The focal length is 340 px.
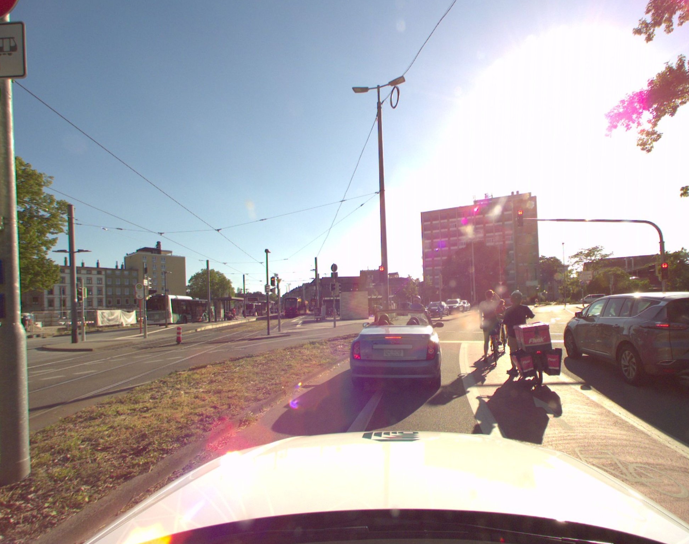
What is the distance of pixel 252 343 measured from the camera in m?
15.9

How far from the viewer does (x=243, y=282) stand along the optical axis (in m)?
58.9

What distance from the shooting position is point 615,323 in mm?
5955

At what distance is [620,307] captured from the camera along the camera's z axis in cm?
609

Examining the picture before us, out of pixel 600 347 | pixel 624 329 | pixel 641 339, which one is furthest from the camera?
pixel 600 347

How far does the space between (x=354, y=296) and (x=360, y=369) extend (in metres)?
29.1

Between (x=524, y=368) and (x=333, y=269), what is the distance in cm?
2011

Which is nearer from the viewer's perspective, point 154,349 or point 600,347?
point 600,347

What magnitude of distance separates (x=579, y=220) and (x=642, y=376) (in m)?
13.2

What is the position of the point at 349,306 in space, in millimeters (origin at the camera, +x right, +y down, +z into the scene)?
(697, 3539, 34741)

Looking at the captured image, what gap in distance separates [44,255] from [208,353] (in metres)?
46.0

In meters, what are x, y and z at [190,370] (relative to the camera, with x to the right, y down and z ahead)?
(-3.53, 2.29, 8.36)

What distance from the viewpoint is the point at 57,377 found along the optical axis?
942 cm

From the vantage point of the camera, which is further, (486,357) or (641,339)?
(486,357)

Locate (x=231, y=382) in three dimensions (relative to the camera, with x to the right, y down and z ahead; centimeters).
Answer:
(-202, 203, 645)

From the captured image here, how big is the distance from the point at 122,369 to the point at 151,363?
3.12 ft

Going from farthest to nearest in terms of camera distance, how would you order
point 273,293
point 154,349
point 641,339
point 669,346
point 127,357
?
point 273,293 → point 154,349 → point 127,357 → point 641,339 → point 669,346

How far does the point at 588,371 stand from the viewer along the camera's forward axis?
21.6 ft

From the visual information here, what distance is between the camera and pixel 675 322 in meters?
4.78

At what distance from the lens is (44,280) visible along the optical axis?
43.3 metres

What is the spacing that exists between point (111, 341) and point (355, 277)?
54612mm

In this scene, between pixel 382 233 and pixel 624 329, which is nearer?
pixel 624 329

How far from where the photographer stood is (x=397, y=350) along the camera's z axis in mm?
5716
